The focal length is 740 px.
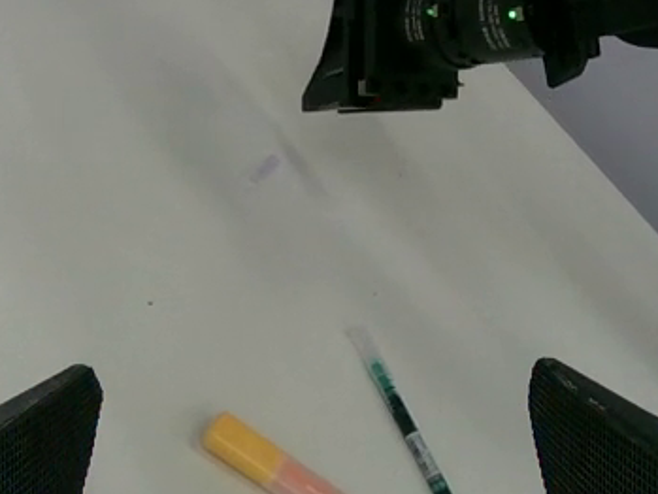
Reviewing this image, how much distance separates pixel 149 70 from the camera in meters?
0.614

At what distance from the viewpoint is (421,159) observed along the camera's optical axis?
0.691 m

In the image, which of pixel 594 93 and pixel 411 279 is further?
pixel 594 93

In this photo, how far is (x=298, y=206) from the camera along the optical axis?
57.6 cm

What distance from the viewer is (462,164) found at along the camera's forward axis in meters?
0.713

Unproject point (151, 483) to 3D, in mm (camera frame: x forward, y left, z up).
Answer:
(381, 93, -125)

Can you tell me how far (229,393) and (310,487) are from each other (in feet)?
0.248

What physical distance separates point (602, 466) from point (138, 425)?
0.332 meters

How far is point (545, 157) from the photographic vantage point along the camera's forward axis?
31.13 inches

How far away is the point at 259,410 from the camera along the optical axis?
0.439 m

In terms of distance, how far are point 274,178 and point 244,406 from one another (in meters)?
0.212

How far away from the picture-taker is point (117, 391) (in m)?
0.409

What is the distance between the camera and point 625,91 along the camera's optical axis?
0.858 m

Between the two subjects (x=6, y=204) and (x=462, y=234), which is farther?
(x=462, y=234)

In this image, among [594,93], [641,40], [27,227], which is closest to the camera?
[641,40]

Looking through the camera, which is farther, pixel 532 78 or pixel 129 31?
pixel 532 78

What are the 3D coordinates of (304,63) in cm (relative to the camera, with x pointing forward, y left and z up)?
(71.8, 2.4, 17.5)

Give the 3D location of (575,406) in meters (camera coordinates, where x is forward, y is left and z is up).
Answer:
(0.121, -0.041, -0.026)

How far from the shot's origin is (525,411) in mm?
528

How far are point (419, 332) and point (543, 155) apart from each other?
0.342 meters

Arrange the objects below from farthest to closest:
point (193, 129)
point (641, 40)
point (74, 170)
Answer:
point (193, 129) > point (74, 170) > point (641, 40)

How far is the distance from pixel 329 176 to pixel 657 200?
437mm

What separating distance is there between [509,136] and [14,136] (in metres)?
0.496
